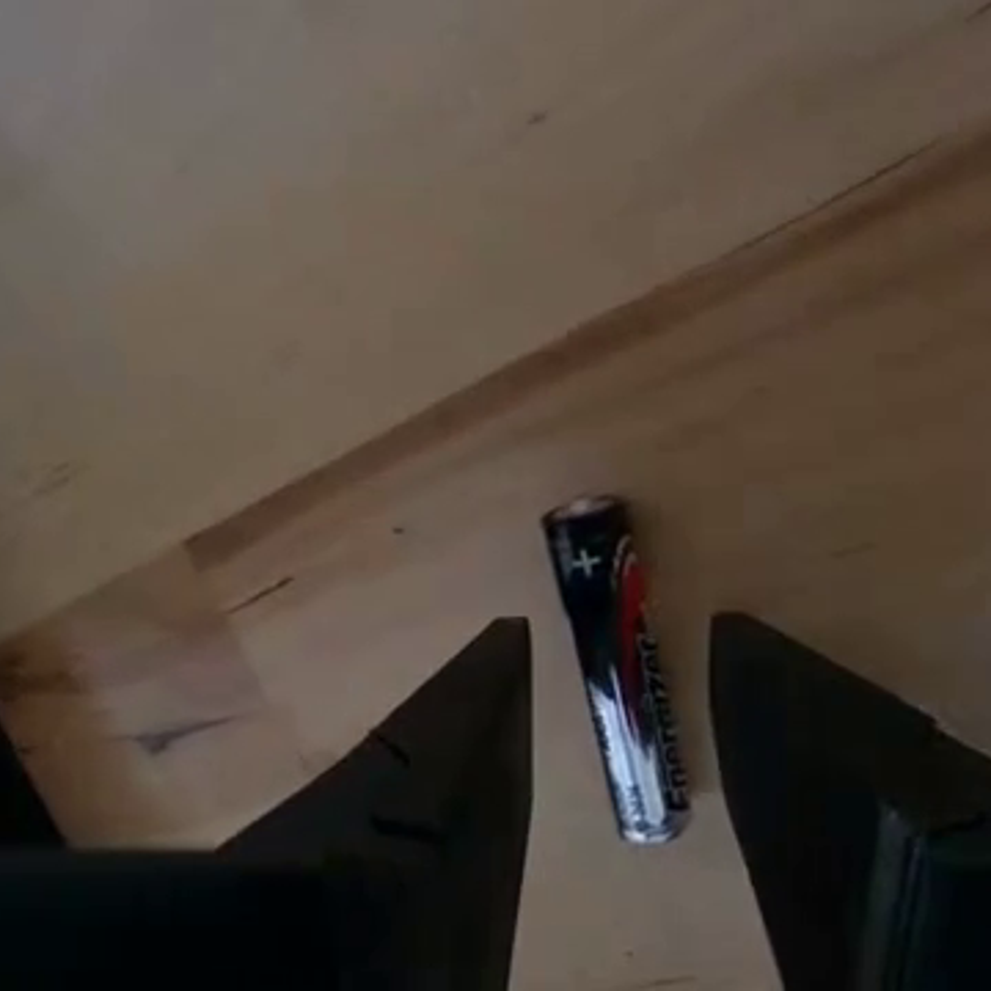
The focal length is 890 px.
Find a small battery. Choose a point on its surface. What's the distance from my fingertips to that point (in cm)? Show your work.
Where the fingertips would meet: at (611, 659), depth ≈ 11.0 cm
Small battery: at (587, 527), depth ≈ 10.6 cm
Forward = object depth - fingertip depth = 10.6 - 11.0 = -0.4 cm
Right of the fingertips ≈ -0.3 cm
Down from the fingertips ≈ -1.6 cm
Straight-line distance = √(forward² + right² + down²) = √((-0.4)² + (-0.3)² + (-1.6)²) = 1.7 cm
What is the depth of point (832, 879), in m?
0.072
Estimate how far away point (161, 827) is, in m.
0.163
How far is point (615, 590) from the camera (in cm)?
10.7
